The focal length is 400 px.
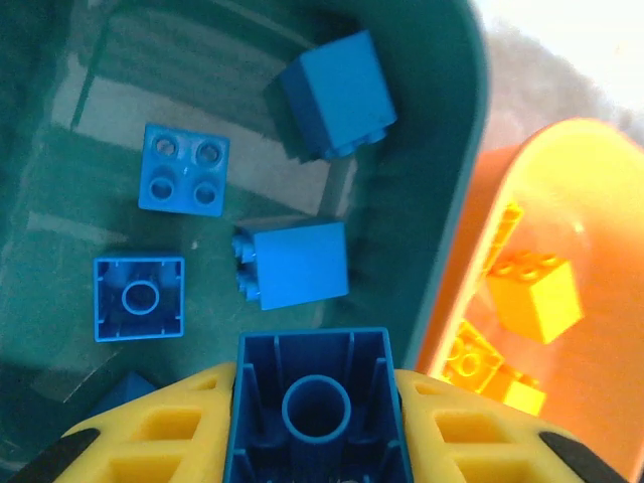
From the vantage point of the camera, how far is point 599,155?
0.610 ft

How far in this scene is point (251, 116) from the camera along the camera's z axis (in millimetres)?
178

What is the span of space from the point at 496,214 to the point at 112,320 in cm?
15.4

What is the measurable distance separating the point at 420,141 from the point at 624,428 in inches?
8.12

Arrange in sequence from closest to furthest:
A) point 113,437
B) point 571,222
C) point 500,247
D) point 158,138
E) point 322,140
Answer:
point 113,437 → point 158,138 → point 322,140 → point 500,247 → point 571,222

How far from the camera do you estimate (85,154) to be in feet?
0.515

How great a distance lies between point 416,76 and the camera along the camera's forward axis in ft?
0.545

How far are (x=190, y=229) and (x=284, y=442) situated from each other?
115mm

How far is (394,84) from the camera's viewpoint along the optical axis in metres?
0.177

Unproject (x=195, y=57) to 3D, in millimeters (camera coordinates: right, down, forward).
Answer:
(-51, -79, 167)

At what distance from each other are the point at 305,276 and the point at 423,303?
0.048 metres

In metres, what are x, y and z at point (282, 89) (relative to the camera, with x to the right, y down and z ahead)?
(-0.015, -0.072, 0.182)

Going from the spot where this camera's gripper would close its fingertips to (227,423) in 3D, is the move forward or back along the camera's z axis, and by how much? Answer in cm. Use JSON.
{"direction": "back", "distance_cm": 2.8}

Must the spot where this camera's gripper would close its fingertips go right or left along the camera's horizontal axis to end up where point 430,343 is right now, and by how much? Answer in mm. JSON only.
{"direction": "right", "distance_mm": 45}

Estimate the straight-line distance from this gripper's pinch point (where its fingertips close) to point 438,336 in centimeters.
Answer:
7.9

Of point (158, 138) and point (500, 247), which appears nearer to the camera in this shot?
point (158, 138)

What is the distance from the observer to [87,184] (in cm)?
15.8

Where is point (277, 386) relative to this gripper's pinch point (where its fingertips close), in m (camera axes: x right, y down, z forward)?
(-0.010, 0.000, 0.002)

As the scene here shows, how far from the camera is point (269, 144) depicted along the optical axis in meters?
0.183

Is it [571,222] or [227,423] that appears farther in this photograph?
[571,222]

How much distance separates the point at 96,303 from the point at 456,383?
18.4 centimetres

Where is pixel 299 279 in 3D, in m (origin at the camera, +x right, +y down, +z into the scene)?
(-0.007, 0.014, 0.162)

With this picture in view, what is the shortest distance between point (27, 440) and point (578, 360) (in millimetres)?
305

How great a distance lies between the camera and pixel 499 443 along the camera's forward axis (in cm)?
6.0

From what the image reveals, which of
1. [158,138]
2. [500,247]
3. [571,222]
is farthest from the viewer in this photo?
[571,222]

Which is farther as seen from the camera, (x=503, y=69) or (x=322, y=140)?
(x=503, y=69)

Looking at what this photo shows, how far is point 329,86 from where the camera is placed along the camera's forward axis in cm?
15.8
